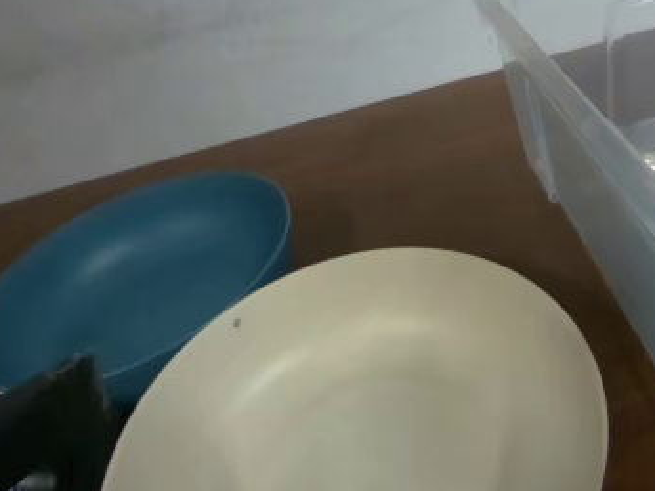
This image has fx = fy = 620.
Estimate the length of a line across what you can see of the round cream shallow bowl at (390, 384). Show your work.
Physical size ≈ 19.5 cm
Opposite edges: (157, 378), (598, 378)
Size in pixels = 598 - 157 = 441 px
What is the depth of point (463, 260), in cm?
31.1
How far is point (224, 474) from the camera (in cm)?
28.1
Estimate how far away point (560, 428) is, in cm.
24.7
